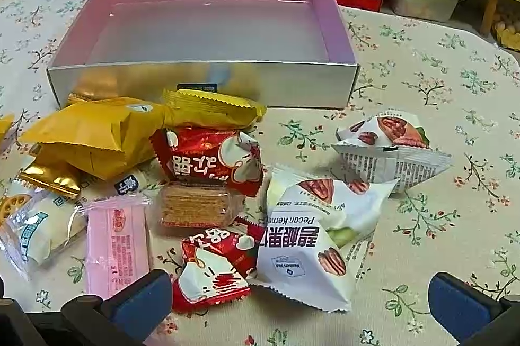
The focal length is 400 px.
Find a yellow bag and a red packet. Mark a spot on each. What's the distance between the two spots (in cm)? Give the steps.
Yellow bag: at (101, 137), depth ≈ 18.9 cm
Red packet: at (198, 154), depth ≈ 22.4 cm
Gap in the image plane ≈ 4.7 cm
Depth gap = 22.4 - 18.9 = 3.5 cm
Distance = √(gap in the image plane² + depth gap²) = √(4.7² + 3.5²) = 5.9 cm
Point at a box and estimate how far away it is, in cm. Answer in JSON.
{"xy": [263, 35], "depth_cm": 38.2}
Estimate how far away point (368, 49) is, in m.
0.397
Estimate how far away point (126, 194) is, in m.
0.235
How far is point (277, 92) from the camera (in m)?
0.303
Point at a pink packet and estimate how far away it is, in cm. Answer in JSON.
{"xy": [116, 256], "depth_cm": 19.0}
